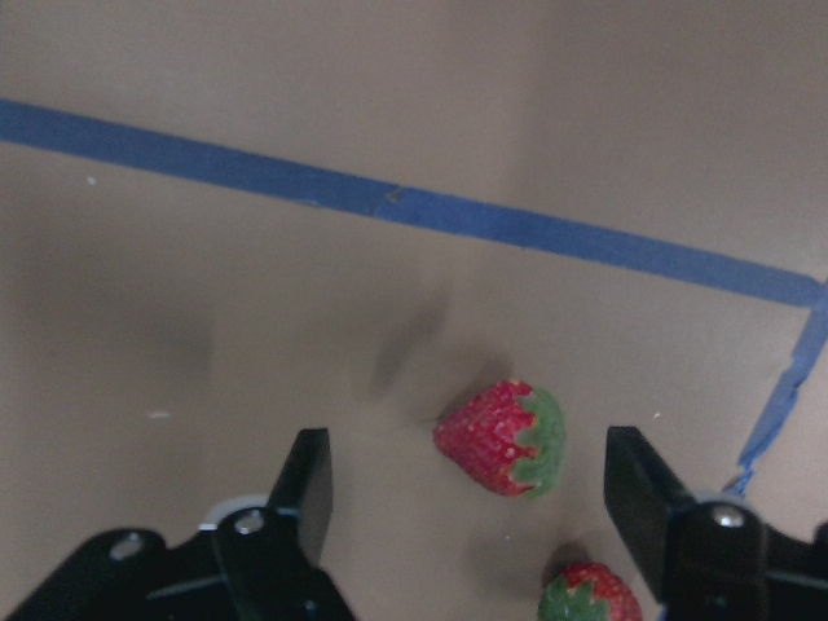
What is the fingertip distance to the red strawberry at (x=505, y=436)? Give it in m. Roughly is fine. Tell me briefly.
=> 0.01 m from the fingertips.
